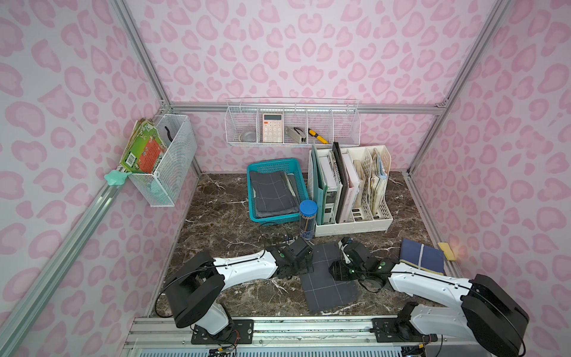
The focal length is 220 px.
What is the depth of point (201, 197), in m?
1.132
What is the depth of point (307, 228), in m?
0.898
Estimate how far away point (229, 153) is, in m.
1.186
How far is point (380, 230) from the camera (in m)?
0.992
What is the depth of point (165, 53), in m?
0.822
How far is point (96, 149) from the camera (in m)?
0.649
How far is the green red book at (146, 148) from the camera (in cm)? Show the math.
Edges: (137, 172), (155, 124)
True size ~ 17.0 cm
Size in pixels = sqrt((155 - 137)**2 + (172 - 124)**2) = 51 px
Distance from the camera = focal length * true size / size in pixels = 220 * 17.0 / 51 = 73.3 cm
